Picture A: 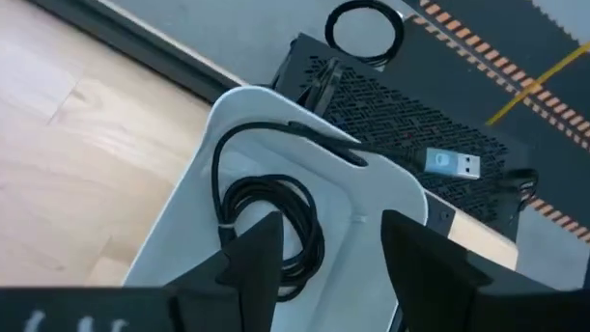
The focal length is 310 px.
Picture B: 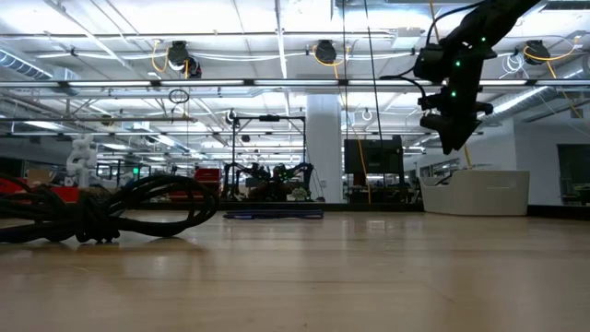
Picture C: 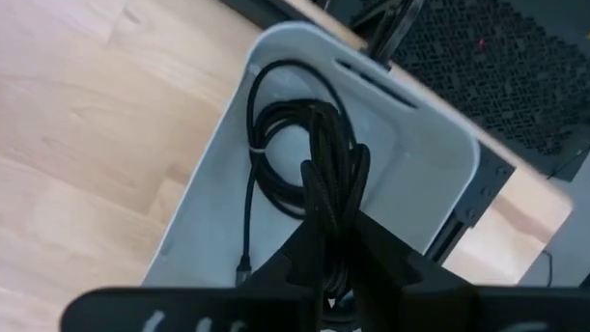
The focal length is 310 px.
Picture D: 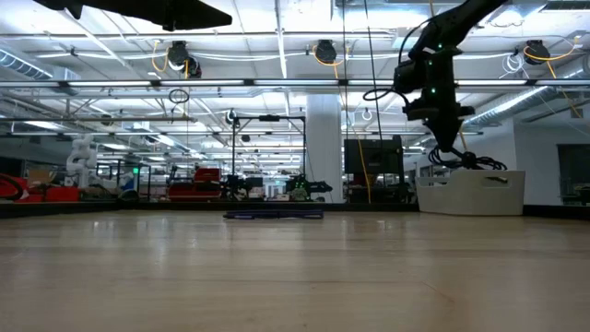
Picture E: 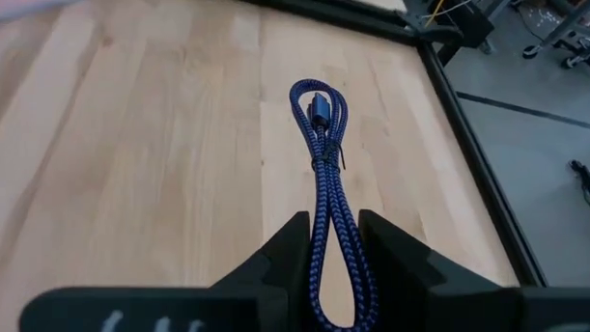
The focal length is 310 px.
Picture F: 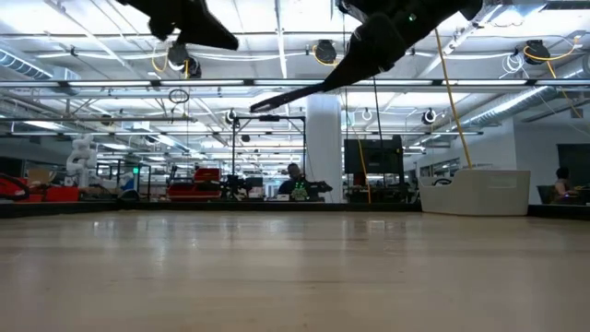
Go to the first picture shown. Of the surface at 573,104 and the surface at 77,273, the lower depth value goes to the surface at 77,273.
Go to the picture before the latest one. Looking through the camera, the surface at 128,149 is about 11.8 in away.
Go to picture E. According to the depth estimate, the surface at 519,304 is 1.4 in from the camera.
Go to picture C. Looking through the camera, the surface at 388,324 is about 2.4 in away.
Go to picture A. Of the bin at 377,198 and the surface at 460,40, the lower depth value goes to the bin at 377,198.
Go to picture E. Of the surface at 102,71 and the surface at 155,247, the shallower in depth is the surface at 155,247.
